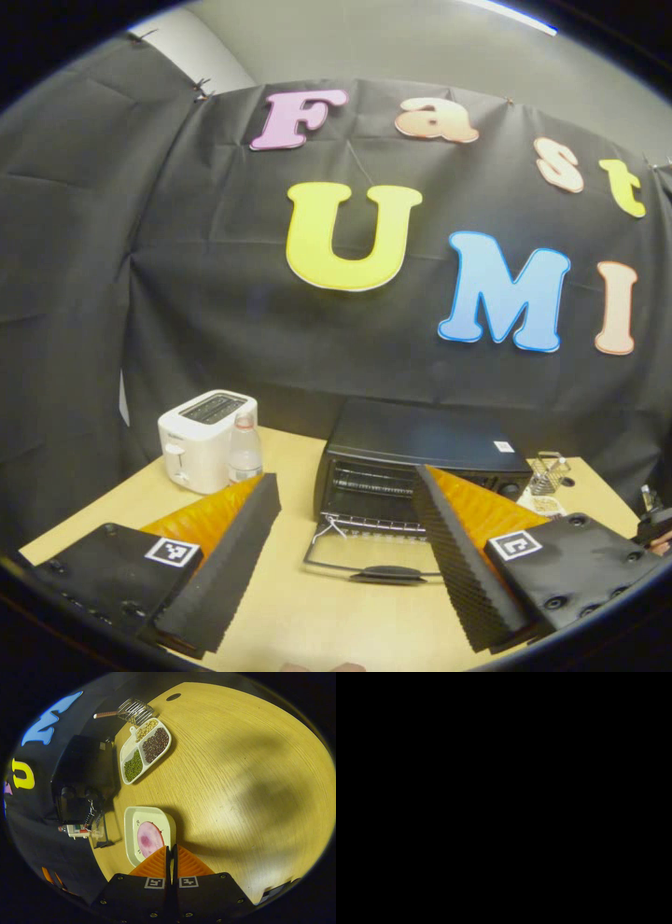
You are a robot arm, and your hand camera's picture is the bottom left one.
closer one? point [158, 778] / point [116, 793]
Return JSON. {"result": "point [158, 778]"}
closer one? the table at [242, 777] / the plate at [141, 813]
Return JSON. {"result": "table"}
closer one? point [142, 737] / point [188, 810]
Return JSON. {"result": "point [188, 810]"}
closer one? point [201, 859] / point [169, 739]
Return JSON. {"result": "point [201, 859]"}
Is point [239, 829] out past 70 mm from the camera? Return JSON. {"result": true}
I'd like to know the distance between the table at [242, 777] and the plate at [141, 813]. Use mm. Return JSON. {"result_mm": 182}
